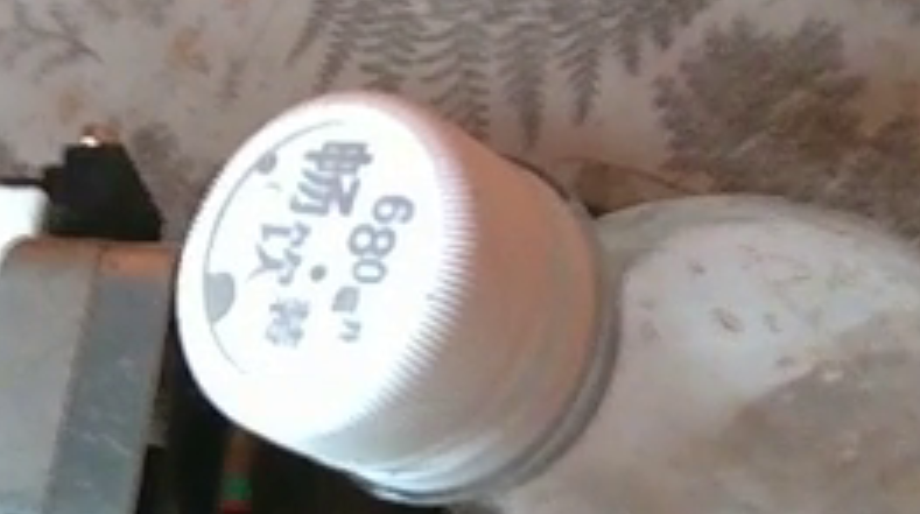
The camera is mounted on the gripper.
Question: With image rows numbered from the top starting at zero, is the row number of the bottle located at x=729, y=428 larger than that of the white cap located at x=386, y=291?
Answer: yes

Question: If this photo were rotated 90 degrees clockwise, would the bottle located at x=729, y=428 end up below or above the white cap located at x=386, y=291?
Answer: below

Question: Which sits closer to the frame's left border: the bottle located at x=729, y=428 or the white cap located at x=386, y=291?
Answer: the white cap

